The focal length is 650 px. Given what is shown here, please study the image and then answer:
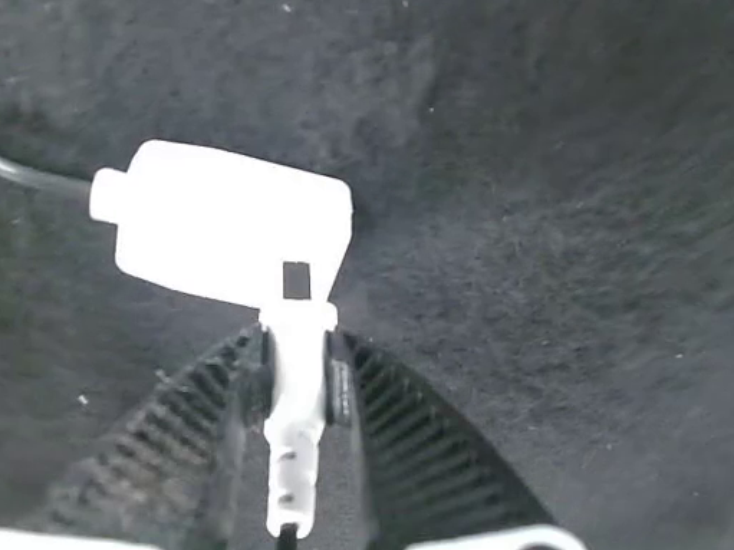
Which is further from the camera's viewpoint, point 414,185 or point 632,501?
point 632,501

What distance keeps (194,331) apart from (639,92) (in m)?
0.125

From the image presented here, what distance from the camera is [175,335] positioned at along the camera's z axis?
18.1 centimetres

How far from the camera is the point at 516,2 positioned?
5.06 inches

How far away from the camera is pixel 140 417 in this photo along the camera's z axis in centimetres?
10.0

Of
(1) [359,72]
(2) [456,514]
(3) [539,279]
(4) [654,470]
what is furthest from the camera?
(4) [654,470]

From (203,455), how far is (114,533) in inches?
0.66

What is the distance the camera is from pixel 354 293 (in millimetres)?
173

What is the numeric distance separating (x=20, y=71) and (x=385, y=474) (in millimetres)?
110

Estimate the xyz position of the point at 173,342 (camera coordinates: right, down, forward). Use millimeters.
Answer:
(-55, 19, 182)

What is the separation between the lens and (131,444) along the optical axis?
0.308 feet

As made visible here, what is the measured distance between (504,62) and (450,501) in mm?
90

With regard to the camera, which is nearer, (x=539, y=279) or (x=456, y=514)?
(x=456, y=514)

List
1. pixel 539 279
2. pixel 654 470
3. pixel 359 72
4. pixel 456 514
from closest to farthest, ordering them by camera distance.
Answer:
pixel 456 514 < pixel 359 72 < pixel 539 279 < pixel 654 470

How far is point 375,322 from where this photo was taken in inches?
7.09

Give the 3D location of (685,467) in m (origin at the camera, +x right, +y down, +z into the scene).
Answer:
(0.105, 0.064, 0.224)

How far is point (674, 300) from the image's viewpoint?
0.179 m

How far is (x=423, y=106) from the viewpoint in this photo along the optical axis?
0.464 feet

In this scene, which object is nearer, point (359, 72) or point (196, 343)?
point (359, 72)

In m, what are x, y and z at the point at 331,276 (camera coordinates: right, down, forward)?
(-0.008, 0.000, 0.141)

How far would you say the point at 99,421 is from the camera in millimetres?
202

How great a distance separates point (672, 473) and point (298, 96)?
179 millimetres

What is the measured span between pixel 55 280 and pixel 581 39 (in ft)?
0.453
